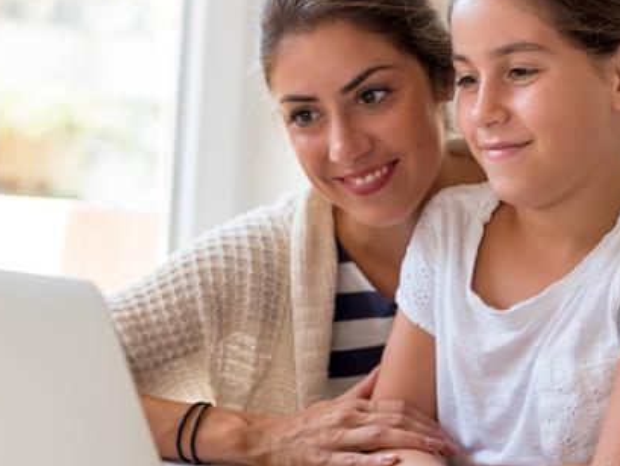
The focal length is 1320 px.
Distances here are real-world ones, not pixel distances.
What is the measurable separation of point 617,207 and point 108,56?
1.08m

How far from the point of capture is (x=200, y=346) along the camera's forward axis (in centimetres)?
159

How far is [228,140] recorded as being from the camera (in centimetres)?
222

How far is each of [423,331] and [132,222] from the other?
907 mm

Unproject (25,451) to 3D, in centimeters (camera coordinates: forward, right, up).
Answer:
(83, -18, -14)

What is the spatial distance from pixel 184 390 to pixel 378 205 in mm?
343

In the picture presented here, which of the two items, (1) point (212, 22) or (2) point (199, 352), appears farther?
(1) point (212, 22)

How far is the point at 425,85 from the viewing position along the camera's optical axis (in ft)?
5.10

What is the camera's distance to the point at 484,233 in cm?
142

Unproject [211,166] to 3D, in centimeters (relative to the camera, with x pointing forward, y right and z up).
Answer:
(221, -17, 11)

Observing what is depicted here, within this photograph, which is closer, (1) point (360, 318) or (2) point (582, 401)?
(2) point (582, 401)

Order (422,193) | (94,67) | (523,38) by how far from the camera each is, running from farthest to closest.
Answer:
1. (94,67)
2. (422,193)
3. (523,38)

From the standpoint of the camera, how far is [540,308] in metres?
1.30

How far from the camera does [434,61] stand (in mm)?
1578

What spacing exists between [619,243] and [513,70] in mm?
194

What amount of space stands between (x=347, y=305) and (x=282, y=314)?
0.08m

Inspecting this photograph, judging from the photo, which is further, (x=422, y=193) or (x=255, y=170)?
(x=255, y=170)

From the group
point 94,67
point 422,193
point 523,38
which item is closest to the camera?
point 523,38

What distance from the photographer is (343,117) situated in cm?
149

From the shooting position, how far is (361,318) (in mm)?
1610

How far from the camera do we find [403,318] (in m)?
1.41

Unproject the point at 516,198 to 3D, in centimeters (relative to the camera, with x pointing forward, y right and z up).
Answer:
(130, 20, 3)

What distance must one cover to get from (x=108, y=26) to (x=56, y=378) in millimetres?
1453
